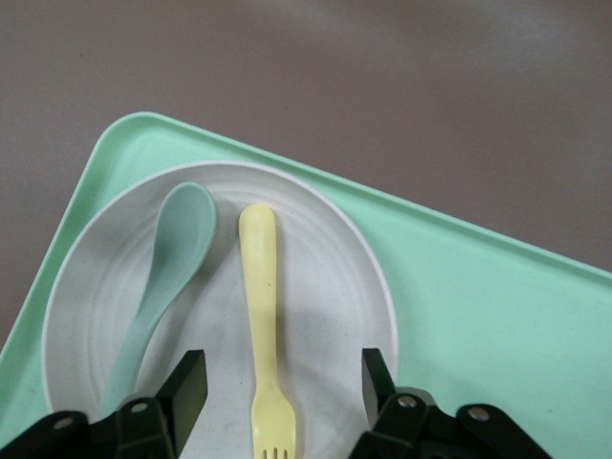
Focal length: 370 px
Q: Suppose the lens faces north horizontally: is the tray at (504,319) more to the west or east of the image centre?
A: east
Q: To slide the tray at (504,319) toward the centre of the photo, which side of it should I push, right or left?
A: right
